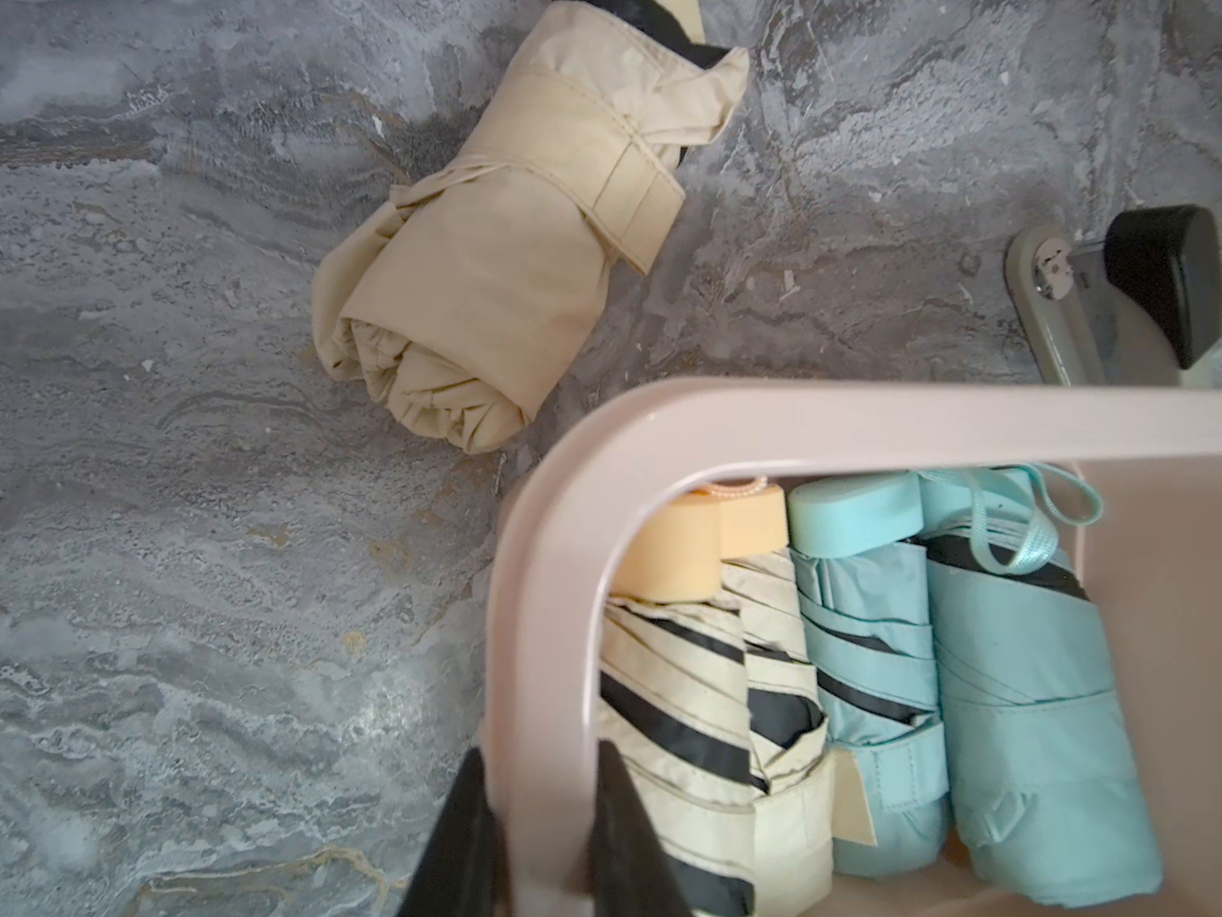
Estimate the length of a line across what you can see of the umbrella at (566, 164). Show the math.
Real size ≈ 15.7 cm
Endpoints: (378, 402), (696, 3)
Apparent size = √((696 - 378)² + (402 - 3)²) = 510 px
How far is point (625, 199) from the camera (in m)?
0.165
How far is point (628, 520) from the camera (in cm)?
7.1
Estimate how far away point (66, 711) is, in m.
0.181
